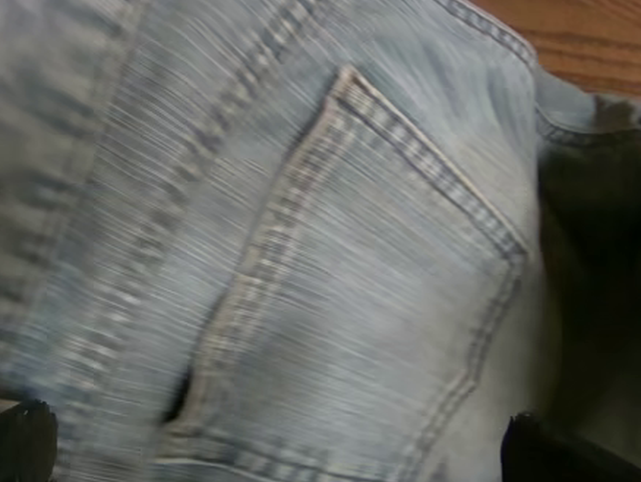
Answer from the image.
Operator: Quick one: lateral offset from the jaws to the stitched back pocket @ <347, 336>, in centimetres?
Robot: 2.6 cm to the right
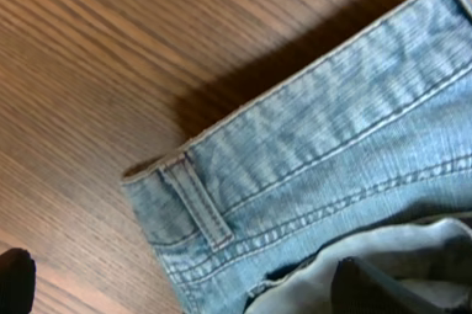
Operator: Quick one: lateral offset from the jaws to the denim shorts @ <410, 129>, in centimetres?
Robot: 9.6 cm to the right
